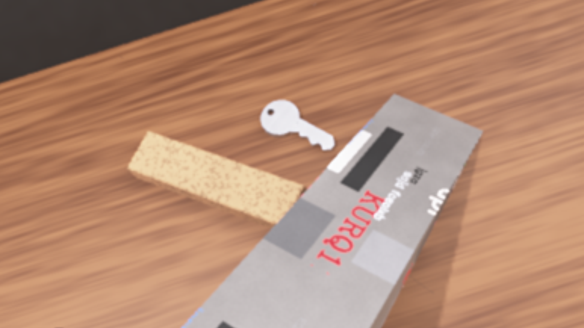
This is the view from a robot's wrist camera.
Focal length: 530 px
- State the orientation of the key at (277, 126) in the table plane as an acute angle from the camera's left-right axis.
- 26 degrees
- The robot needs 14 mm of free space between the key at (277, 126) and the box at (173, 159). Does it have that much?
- Yes
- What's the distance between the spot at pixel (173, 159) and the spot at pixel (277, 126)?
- 52 mm
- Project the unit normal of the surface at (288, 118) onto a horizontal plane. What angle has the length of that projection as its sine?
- 1 degree
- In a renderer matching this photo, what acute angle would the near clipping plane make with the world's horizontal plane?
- 26 degrees
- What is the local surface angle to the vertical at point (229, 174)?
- 90 degrees
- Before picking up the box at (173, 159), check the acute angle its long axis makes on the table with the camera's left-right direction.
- 24 degrees
